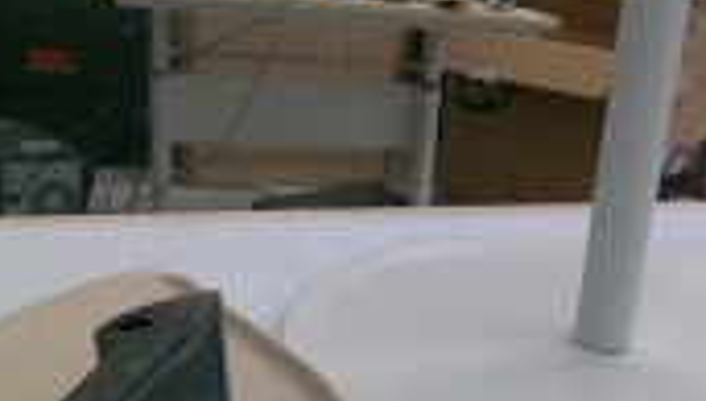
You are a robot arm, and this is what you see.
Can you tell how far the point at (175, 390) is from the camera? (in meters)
0.087 m
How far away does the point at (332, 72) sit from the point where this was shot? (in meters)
2.234 m
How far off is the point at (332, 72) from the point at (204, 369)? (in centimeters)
216.4 cm
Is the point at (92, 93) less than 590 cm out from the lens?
Yes
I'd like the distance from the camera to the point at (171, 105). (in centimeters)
195.3 cm
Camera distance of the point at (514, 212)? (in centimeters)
46.5 cm
